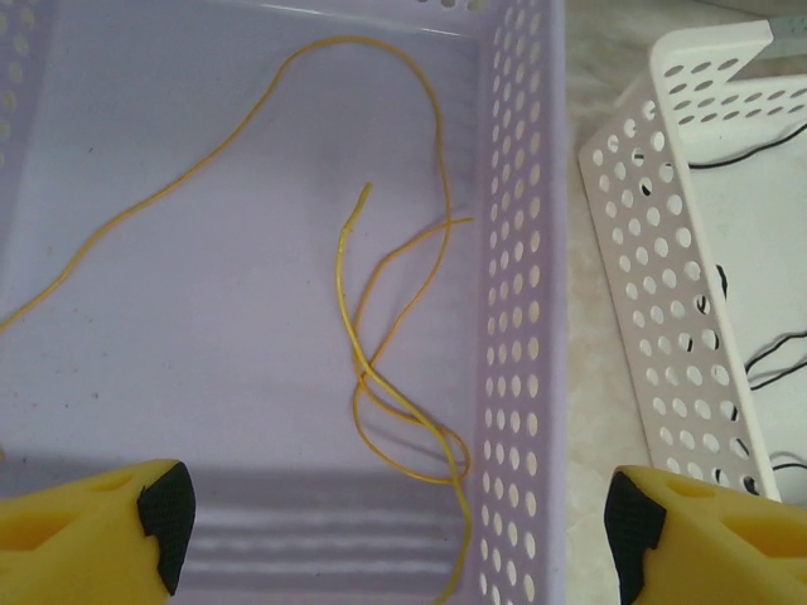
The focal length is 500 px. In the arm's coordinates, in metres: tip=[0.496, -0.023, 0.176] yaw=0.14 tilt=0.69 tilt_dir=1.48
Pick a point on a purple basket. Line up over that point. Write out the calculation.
Purple basket: at (192, 345)
Going straight down, the gripper lands at: (341, 441)
Error right in the image ≈ -0.073 m
Error up in the image ≈ 0.046 m
Image right, in the arm's axes = (cos(yaw), sin(yaw)) = (cos(0.14), sin(0.14)) = (0.990, 0.140)
Image up, in the arm's axes = (-sin(yaw), cos(yaw)) = (-0.140, 0.990)
Move = error right · image right + error up · image up = -0.073 · (0.990, 0.140) + 0.046 · (-0.140, 0.990) = (-0.079, 0.035) m
New position = tip + move = (0.496, -0.023) + (-0.079, 0.035) = (0.417, 0.012) m
Length of the move = √((-0.079)² + 0.035²) = 0.086 m
Already lined up (within 0.02 m)? 0.086 ≥ 0.02, so no
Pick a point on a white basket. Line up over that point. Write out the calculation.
White basket: at (687, 112)
Going straight down, the gripper lands at: (341, 441)
Error right in the image ≈ 0.182 m
Error up in the image ≈ 0.175 m
Image right, in the arm's axes = (cos(yaw), sin(yaw)) = (cos(0.14), sin(0.14)) = (0.990, 0.140)
Image up, in the arm's axes = (-sin(yaw), cos(yaw)) = (-0.140, 0.990)
Move = error right · image right + error up · image up = 0.182 · (0.990, 0.140) + 0.175 · (-0.140, 0.990) = (0.156, 0.199) m
New position = tip + move = (0.496, -0.023) + (0.156, 0.199) = (0.652, 0.176) m
Length of the move = √(0.156² + 0.199²) = 0.253 m
Already lined up (within 0.02 m)? 0.253 ≥ 0.02, so no
